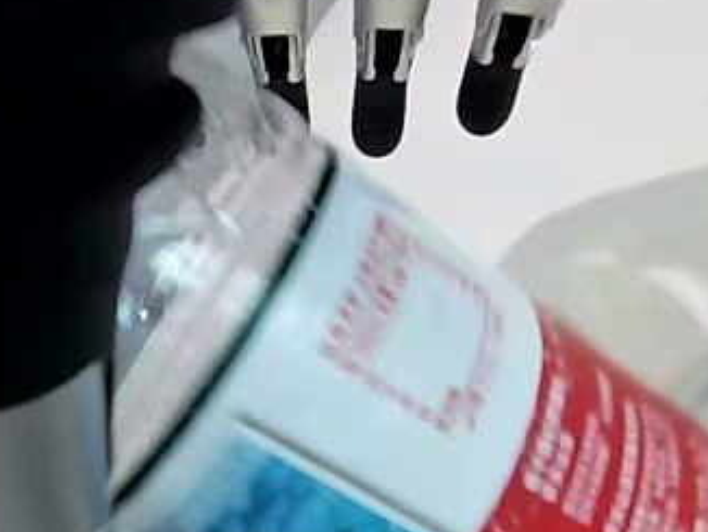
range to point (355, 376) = 7.3 centimetres
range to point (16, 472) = 5.7 centimetres
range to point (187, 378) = 6.6 centimetres
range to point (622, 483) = 9.1 centimetres
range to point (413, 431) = 7.6 centimetres
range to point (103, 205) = 5.3 centimetres
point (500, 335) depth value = 8.6 centimetres
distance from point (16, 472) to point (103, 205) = 2.5 centimetres
